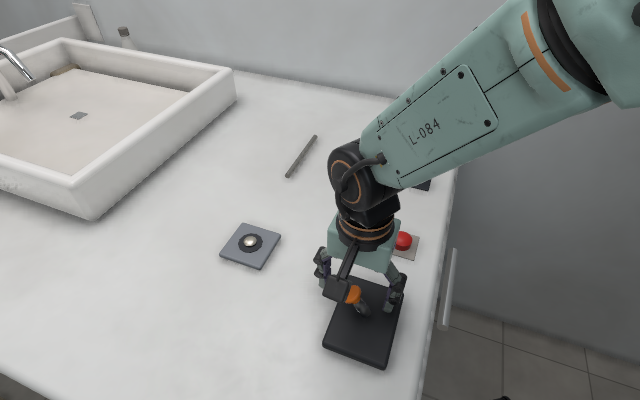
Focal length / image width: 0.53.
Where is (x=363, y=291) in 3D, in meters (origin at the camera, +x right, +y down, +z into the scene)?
(0.065, 0.137, 0.525)

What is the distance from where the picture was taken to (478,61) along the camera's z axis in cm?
19.2

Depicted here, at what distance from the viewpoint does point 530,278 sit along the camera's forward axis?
4.086 feet

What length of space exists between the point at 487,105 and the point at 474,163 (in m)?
0.914

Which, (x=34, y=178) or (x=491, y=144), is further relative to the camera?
(x=34, y=178)

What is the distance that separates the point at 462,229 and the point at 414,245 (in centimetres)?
69.3

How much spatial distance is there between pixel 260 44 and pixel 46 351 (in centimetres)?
89.4

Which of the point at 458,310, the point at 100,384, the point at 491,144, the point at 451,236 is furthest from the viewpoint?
the point at 458,310

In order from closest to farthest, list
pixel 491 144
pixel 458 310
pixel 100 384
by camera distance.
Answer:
pixel 491 144 < pixel 100 384 < pixel 458 310

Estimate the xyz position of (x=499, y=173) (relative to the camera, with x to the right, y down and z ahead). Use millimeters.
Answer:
(526, -78, 1026)

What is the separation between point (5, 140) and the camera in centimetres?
79.7

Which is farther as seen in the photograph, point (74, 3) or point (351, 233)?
point (74, 3)

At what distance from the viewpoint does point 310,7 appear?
36.09 inches

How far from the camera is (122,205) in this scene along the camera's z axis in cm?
67.6

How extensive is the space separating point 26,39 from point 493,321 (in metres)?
1.956

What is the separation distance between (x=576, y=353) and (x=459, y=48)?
1.630m

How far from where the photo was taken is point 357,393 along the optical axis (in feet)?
1.438

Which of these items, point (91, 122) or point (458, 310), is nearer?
point (91, 122)

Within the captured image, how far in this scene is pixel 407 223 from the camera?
0.648m

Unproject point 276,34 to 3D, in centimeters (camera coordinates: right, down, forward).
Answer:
(-12.4, -47.2, 100.0)

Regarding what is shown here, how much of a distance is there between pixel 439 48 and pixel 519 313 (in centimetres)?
109.1

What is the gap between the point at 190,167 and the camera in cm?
76.3

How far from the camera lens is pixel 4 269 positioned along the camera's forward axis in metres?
0.568
